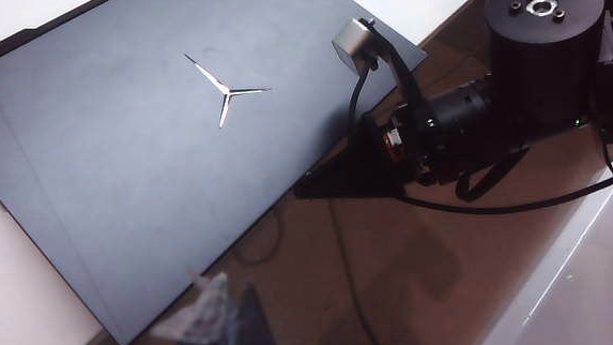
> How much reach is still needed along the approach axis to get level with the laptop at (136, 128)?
26.8 centimeters from the fingertips.
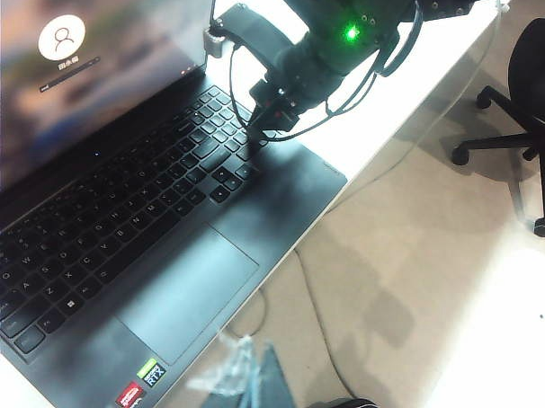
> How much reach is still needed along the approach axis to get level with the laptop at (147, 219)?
28.4 centimeters from the fingertips.
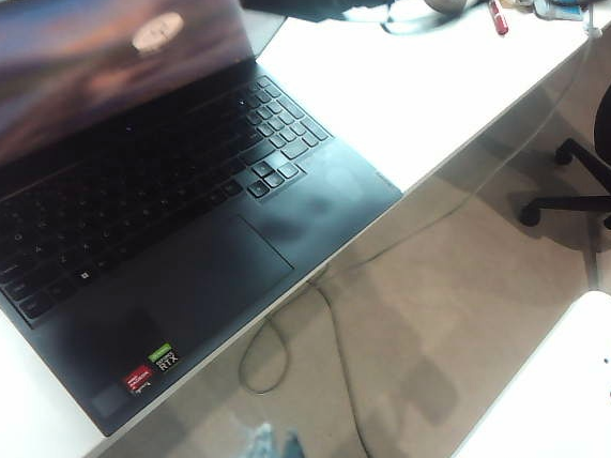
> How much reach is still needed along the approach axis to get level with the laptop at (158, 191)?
35.3 centimeters from the fingertips.
